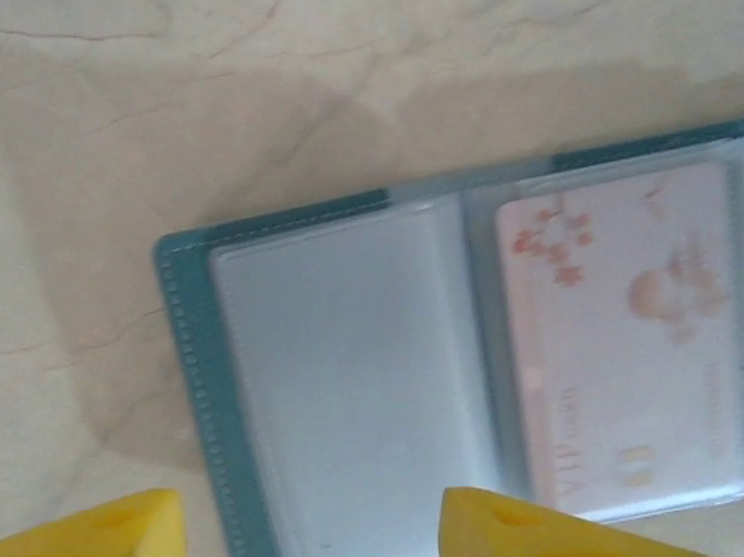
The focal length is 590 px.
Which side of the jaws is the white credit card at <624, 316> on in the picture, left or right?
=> right
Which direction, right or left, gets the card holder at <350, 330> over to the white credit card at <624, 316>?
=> right
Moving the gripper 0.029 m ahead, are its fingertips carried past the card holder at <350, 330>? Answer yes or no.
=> no
